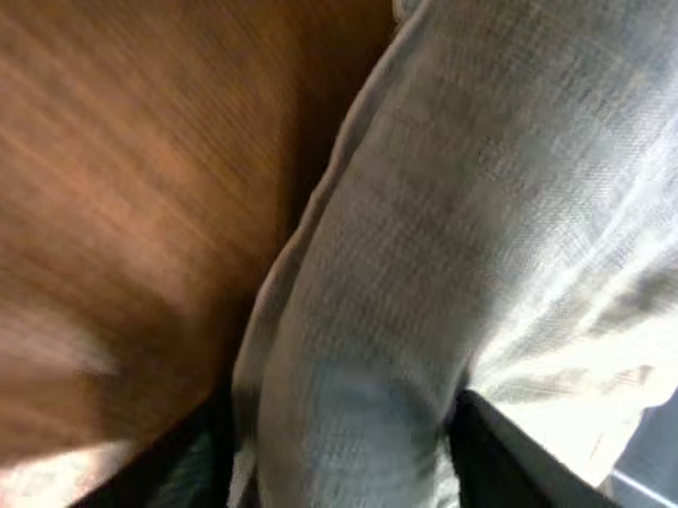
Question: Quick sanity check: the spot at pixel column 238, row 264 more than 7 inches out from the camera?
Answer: No

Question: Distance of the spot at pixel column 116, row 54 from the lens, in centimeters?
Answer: 6.3 centimeters.

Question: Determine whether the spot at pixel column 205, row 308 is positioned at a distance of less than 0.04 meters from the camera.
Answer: No

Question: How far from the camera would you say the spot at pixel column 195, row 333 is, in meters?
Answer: 0.087 meters.

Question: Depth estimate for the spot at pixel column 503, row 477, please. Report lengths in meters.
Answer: Approximately 0.066 meters.

